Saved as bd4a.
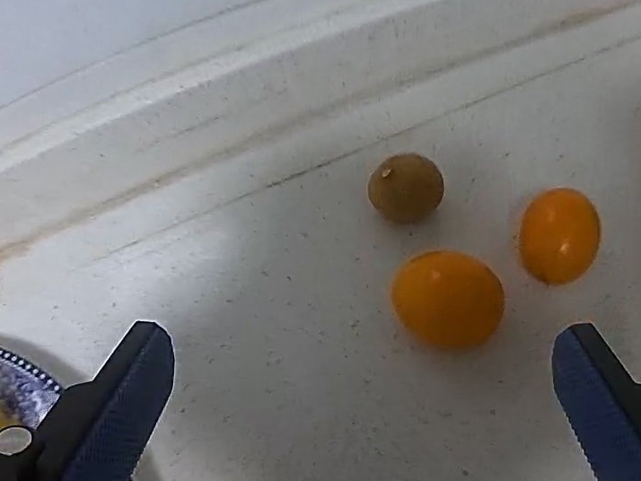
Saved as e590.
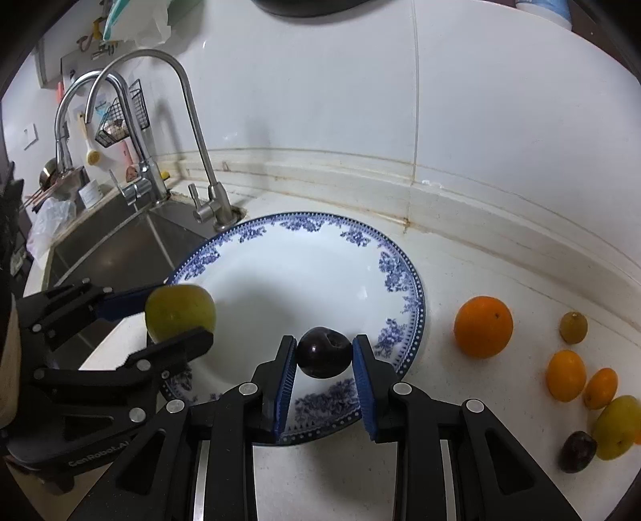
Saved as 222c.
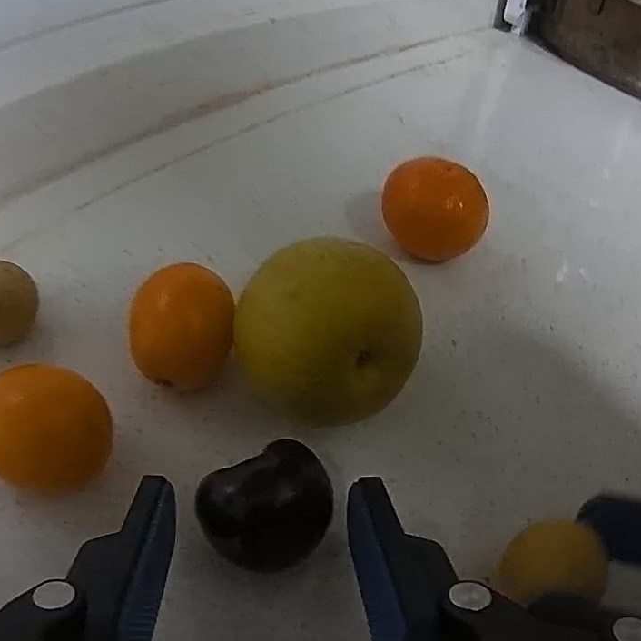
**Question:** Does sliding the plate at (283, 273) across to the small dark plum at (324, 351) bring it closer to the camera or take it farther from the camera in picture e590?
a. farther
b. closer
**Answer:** b

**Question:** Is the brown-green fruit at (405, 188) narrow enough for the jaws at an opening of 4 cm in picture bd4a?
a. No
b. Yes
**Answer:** b

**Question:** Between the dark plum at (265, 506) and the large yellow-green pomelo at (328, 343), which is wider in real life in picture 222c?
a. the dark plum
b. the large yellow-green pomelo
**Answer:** b

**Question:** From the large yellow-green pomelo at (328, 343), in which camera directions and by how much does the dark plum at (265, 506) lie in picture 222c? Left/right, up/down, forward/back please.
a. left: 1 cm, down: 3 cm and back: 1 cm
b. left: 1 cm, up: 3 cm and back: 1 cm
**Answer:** a

